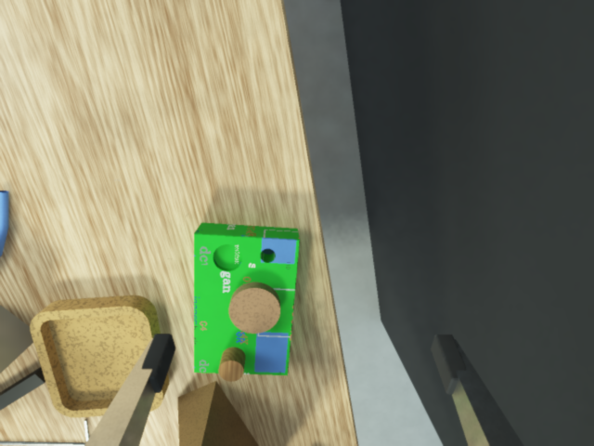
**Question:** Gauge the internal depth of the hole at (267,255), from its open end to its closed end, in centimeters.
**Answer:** 1.7 centimeters

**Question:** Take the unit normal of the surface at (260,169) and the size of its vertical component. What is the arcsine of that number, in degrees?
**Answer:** 90°

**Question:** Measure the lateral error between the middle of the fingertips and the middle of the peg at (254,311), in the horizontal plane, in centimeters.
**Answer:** 6.5 centimeters

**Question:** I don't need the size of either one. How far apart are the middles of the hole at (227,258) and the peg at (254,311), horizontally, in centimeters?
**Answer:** 4.4 centimeters

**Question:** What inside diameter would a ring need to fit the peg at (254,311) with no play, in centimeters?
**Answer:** 3.9 centimeters

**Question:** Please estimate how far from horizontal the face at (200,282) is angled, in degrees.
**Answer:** 0°

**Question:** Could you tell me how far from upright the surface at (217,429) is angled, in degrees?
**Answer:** 0°

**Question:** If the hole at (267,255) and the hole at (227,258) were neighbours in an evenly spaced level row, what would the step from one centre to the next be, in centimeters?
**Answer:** 3.0 centimeters

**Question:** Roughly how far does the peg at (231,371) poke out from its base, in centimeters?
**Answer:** 1.7 centimeters

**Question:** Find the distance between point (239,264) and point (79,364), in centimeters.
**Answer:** 17.6 centimeters

